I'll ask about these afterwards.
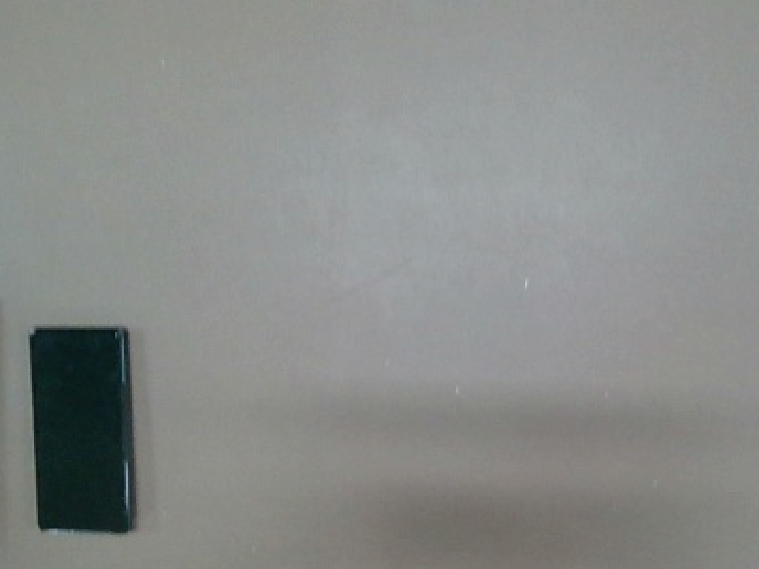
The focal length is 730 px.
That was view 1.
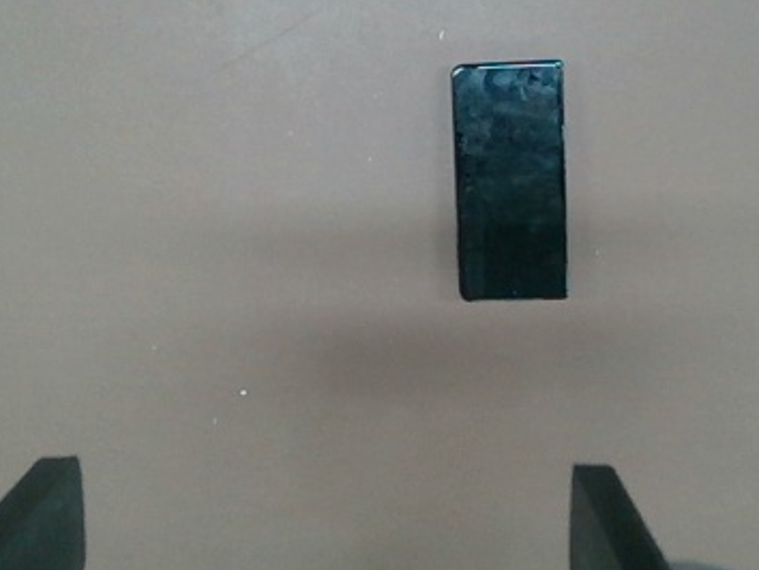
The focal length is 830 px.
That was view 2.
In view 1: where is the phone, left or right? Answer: left
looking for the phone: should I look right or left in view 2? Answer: right
